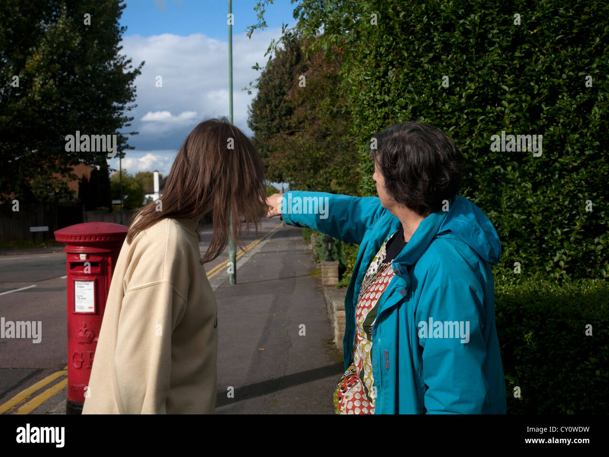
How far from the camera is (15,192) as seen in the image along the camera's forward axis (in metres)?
26.9

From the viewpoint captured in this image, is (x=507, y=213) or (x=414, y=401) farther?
(x=507, y=213)

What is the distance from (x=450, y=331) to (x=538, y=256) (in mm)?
2933

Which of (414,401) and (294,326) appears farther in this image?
(294,326)

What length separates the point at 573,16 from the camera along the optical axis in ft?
12.7

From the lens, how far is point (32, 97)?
72.7 feet

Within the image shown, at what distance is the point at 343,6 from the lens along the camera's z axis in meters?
5.96

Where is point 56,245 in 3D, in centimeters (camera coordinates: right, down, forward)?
(-1464, 103, 2679)

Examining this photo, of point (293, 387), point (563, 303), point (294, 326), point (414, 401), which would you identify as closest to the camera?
point (414, 401)

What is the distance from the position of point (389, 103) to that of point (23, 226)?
30517 mm

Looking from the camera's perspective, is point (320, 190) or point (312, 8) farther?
point (320, 190)

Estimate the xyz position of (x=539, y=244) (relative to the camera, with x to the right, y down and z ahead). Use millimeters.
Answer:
(2041, 135, 3957)

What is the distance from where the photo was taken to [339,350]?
590 centimetres

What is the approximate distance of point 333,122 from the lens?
10.8 meters

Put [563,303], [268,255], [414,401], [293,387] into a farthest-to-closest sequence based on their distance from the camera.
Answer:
[268,255], [293,387], [563,303], [414,401]

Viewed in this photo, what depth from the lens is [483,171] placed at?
4014mm

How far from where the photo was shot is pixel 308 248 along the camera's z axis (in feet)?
68.2

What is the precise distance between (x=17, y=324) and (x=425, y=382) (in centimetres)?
850

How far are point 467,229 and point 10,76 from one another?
1032 inches

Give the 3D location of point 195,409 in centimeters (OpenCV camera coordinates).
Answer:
(-41, 68, 171)

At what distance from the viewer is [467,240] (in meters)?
1.63

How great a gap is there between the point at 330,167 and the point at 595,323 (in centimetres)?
900

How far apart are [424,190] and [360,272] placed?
64 cm
